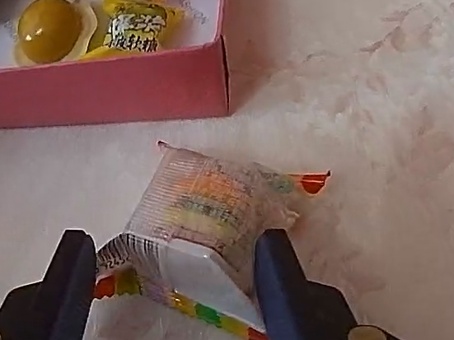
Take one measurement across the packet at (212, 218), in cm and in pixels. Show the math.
Physical size ~ 4.1 cm
Endpoints: (179, 309), (233, 161)
Apparent size = sqrt((233 - 179)**2 + (309 - 161)**2) = 158 px
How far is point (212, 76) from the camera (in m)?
0.151
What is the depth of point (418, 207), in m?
0.134
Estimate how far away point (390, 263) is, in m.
0.125
